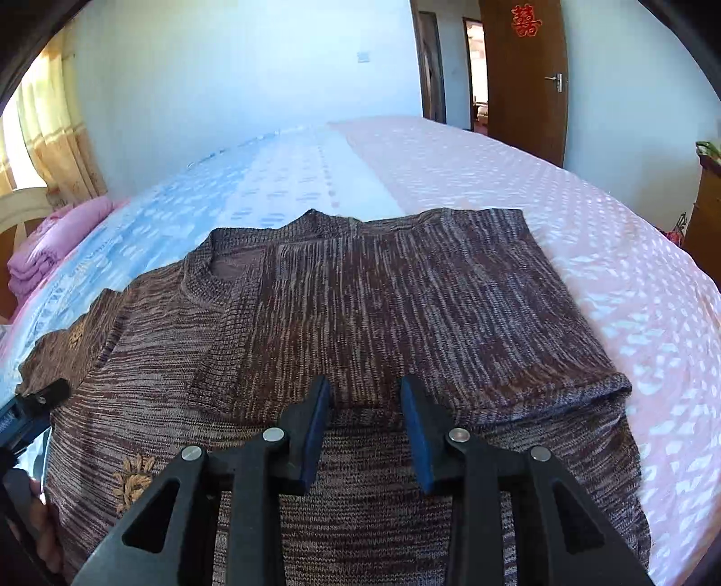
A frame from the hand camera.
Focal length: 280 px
<question>What distance is the brown marled knit sweater at pixel (x=360, y=315) from the camera at?</question>
<answer>14.9 cm</answer>
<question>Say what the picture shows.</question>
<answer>A gripper's view of a partly folded brown knit garment on a bed in a bedroom.</answer>
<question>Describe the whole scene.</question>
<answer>A brown marled knit garment lies partly folded on a bed with blue and pink patterned covers, with dark gripper jaws reaching in from the bottom of the view. Another dark gripper and part of a hand show at the left edge. Behind the bed are pale walls, a yellow curtain and an open brown door with a red decoration on it.</answer>
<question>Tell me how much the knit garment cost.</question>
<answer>Can't tell from the photo.</answer>
